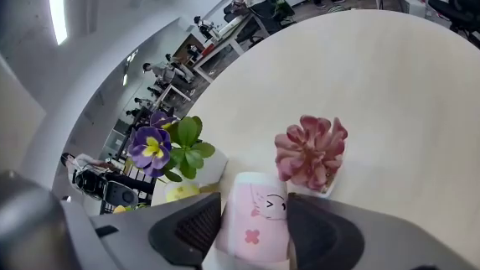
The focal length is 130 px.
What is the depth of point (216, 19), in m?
3.35
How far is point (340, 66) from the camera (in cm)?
18.3
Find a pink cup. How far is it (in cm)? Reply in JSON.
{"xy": [252, 245], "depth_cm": 6.7}
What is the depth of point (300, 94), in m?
0.21
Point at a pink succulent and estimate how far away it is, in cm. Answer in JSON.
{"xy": [312, 150], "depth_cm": 8.0}
